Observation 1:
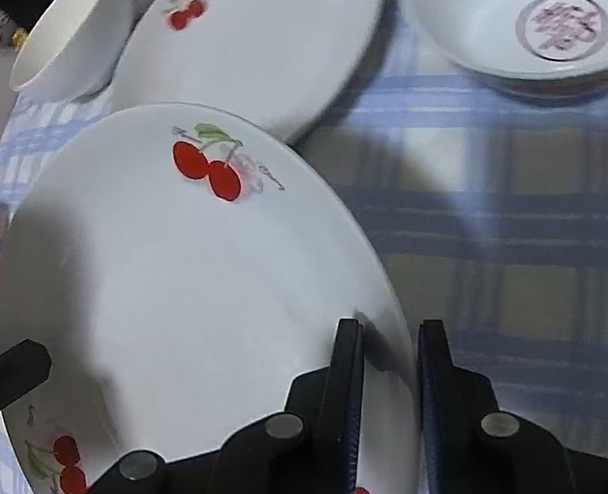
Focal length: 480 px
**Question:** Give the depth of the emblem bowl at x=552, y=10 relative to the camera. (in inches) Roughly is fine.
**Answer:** 7 inches

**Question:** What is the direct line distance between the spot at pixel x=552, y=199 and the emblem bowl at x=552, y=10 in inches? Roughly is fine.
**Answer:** 4 inches

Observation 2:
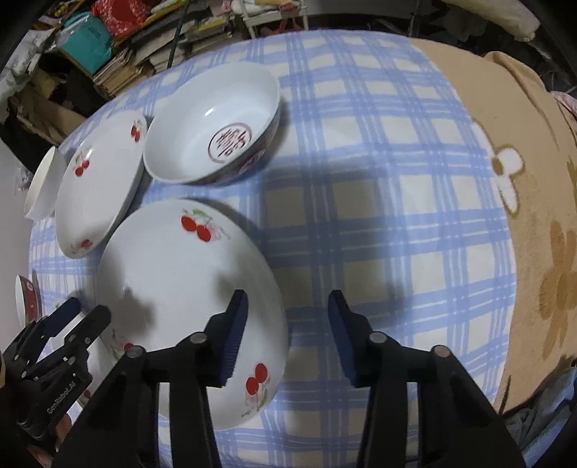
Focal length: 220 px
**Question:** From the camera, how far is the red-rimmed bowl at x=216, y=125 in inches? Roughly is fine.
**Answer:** 7 inches

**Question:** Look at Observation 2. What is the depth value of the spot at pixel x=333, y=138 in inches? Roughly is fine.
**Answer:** 6 inches

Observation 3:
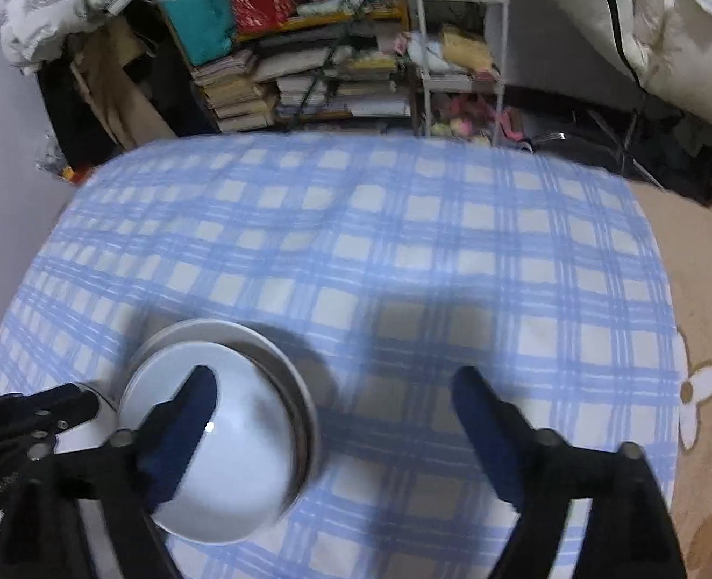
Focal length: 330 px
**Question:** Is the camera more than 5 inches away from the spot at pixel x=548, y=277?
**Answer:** yep

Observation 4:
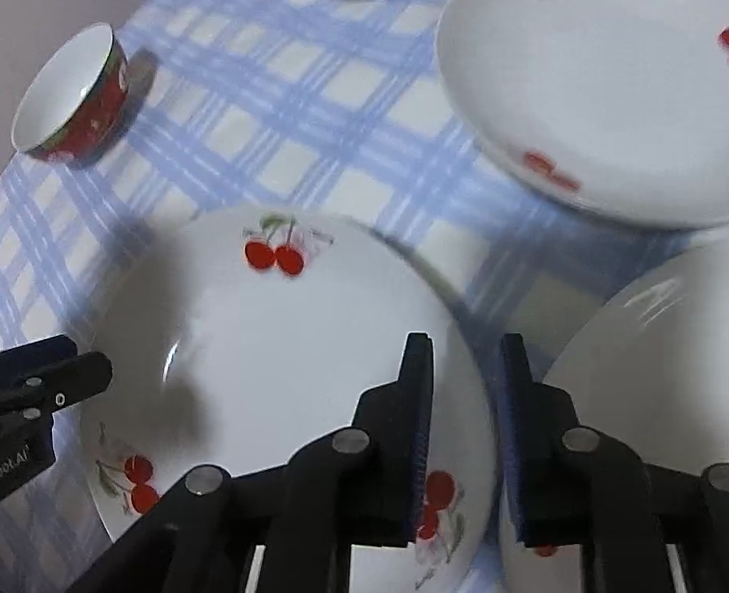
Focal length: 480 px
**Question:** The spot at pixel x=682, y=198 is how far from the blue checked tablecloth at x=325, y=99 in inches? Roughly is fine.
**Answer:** 7 inches

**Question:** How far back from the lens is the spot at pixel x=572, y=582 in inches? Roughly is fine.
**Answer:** 5 inches

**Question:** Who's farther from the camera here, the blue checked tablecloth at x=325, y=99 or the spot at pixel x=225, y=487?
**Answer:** the blue checked tablecloth at x=325, y=99

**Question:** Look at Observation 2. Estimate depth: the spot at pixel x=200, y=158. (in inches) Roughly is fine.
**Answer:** 7 inches

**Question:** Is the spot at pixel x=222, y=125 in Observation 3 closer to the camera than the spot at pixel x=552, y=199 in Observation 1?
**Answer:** nope

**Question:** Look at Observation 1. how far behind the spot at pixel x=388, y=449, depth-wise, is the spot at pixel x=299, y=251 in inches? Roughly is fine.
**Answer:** 1 inch

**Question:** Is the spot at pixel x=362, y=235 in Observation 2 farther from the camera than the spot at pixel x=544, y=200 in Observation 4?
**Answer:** nope

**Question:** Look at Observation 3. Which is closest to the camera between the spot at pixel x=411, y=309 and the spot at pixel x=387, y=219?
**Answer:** the spot at pixel x=411, y=309

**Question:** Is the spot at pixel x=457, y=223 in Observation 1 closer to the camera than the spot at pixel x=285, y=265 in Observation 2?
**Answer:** nope

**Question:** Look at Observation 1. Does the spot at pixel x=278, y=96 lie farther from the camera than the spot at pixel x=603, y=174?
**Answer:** yep

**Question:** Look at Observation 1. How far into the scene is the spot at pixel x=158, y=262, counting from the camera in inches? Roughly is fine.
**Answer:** 7 inches

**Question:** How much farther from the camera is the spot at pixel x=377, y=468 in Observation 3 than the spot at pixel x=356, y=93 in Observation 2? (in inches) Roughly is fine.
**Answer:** 1 inch

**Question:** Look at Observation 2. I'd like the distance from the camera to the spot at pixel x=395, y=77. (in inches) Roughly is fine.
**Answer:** 6 inches

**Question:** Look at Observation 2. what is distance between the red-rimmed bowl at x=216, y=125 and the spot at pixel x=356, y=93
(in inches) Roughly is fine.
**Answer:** 5 inches

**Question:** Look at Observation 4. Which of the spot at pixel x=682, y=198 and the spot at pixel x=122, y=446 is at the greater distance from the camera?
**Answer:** the spot at pixel x=122, y=446

